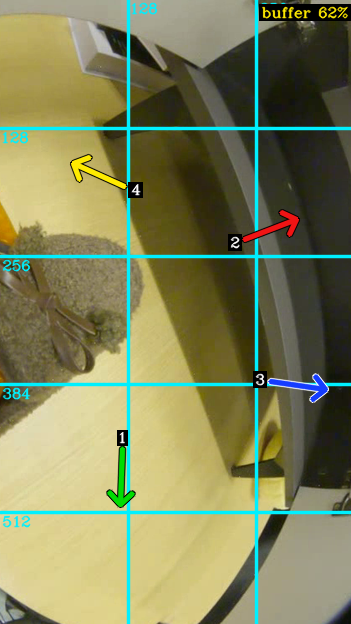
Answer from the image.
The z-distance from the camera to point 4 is 7.0in.
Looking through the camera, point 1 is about 7.5in away.
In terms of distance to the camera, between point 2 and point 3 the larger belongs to point 3.
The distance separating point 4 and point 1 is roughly 11.8in.
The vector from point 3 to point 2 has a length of 11.4in.
